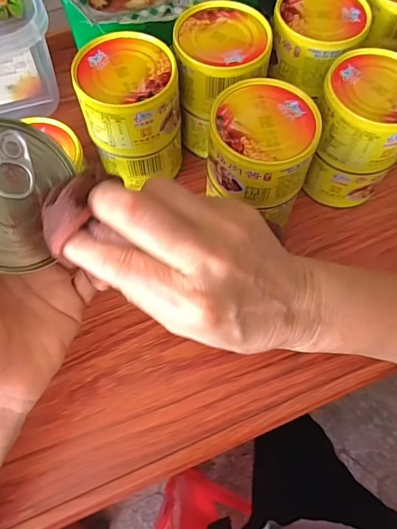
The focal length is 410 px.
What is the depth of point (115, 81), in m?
0.28
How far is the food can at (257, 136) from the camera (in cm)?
28.5
